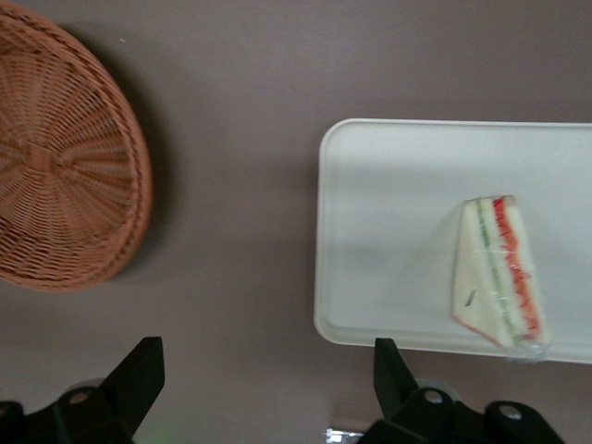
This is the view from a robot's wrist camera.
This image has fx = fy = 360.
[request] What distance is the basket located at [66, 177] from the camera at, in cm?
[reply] Somewhere near 40.5 centimetres.
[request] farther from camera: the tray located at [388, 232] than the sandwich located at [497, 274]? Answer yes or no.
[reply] Yes
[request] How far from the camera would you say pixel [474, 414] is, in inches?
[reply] Maybe 4.0 inches.
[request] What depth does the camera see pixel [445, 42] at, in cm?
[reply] Approximately 32.9 centimetres.
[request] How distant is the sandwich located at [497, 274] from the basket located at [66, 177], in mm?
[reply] ~465 millimetres
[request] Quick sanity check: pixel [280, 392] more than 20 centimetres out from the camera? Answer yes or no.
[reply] Yes
